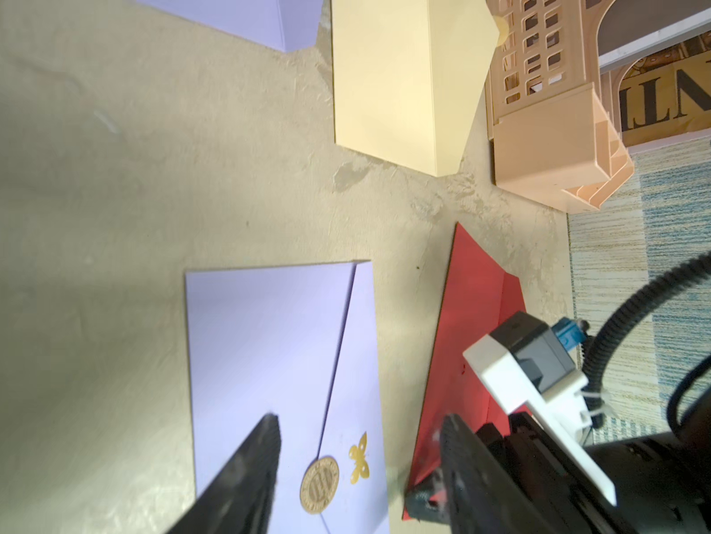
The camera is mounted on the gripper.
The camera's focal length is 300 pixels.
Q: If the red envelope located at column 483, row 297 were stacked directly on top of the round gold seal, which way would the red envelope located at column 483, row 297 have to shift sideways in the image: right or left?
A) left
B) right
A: A
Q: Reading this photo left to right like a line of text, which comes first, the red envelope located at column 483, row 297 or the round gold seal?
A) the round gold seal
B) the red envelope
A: A
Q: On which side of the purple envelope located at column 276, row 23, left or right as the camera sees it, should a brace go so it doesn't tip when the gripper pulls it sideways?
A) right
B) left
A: A
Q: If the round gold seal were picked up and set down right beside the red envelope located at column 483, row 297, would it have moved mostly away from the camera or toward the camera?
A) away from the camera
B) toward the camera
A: A
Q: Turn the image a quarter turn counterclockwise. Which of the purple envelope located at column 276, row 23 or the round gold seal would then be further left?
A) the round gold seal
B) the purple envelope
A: B
